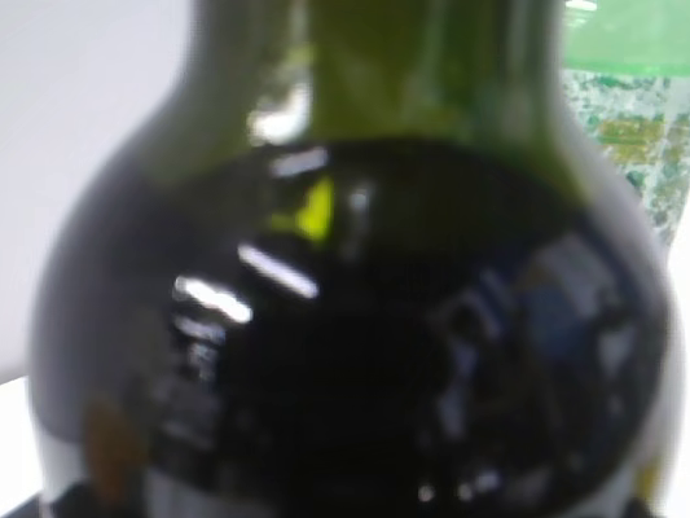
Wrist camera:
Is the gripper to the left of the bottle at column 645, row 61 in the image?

yep

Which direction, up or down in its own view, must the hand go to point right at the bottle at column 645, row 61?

up

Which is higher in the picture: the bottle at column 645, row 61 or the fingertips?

the bottle at column 645, row 61

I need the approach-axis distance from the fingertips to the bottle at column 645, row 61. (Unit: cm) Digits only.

5.6

